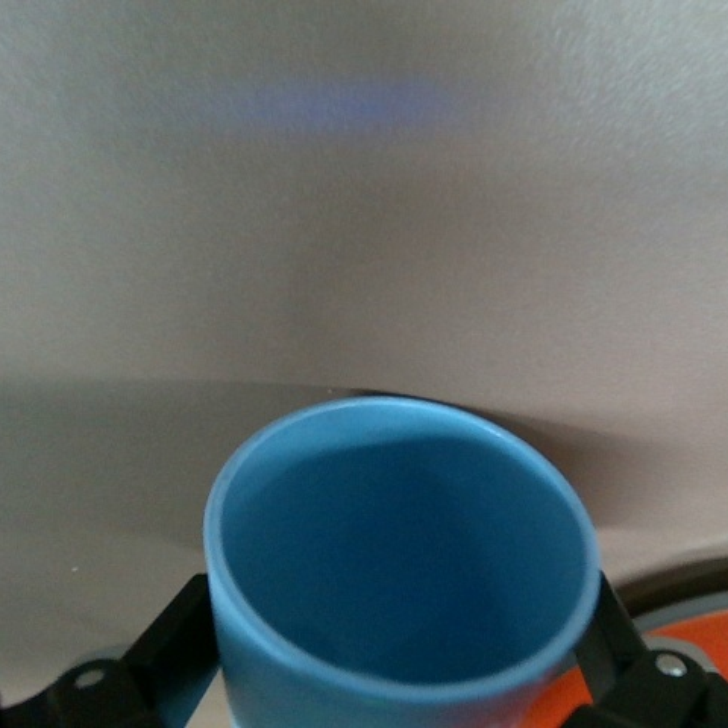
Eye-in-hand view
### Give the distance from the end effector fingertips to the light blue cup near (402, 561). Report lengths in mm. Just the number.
5

